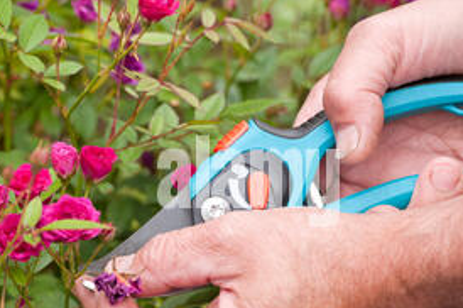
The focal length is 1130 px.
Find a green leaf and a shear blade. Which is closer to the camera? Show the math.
Green leaf: at (73, 225), depth ≈ 46.9 cm
Shear blade: at (151, 229), depth ≈ 54.8 cm
Compare the depths: 46.9 < 54.8
Answer: green leaf
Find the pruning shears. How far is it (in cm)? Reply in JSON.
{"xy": [294, 165], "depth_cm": 58.2}
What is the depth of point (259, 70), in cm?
69.5
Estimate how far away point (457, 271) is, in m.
0.509
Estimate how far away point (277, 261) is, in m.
0.521
